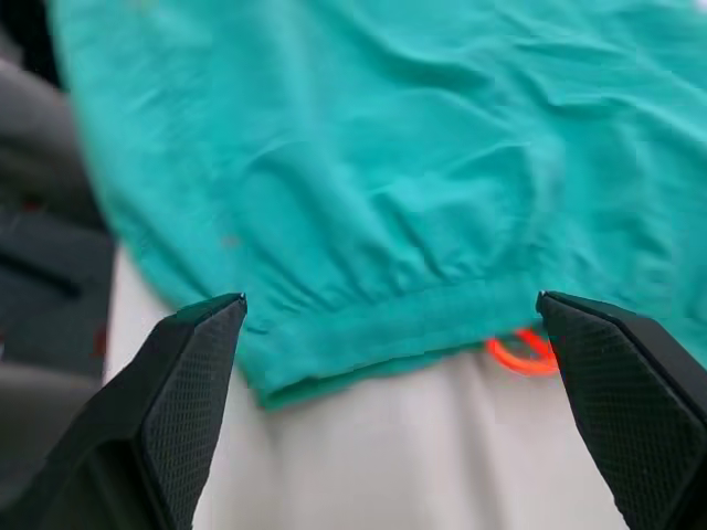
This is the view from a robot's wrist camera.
**Question:** What's the 3D distance point (497, 459) to point (581, 412)? Measure in centimeters.
**Answer:** 10.8

**Question:** How far away does point (649, 78) sit from the point where this was shot? Measure in centimeters.
**Answer:** 24.2

**Question:** Looking from the camera, how much further away is point (581, 412) than point (148, 400)? Measure in centimeters.
**Answer:** 2.4

**Question:** Determine the distance from point (203, 228) to point (159, 448). Measure in centimeters.
**Answer:** 12.5

**Question:** how far is point (649, 78) from point (148, 400) in real life
Measure in centimeters.
**Answer:** 29.6

**Question:** distance camera point (497, 459)
Measure in centimeters.
**Answer:** 17.9

**Question:** Of point (159, 448) and point (203, 228), which lies nearer to the camera?
**Answer:** point (159, 448)

